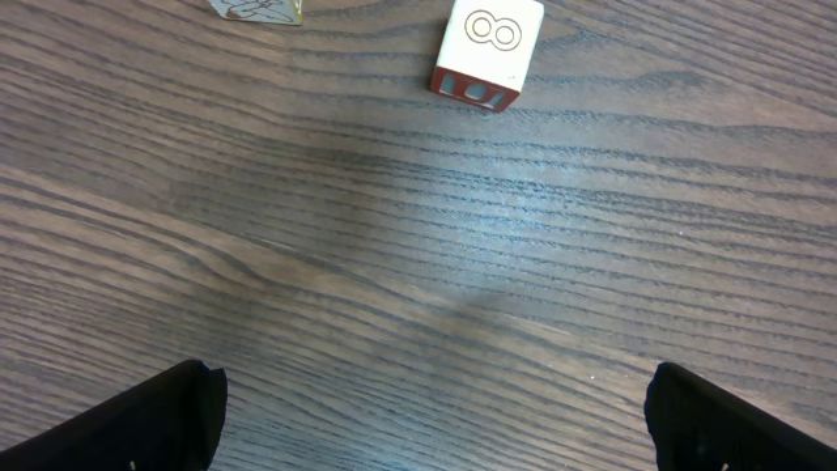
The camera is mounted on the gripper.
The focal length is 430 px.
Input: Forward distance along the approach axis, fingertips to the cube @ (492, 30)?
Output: 8.4 cm
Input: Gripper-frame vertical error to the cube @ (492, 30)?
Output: 7.2 cm up
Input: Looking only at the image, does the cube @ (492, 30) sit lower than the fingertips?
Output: no
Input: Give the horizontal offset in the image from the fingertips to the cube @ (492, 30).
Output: 2.4 cm right
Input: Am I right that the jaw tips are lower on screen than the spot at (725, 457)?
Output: no
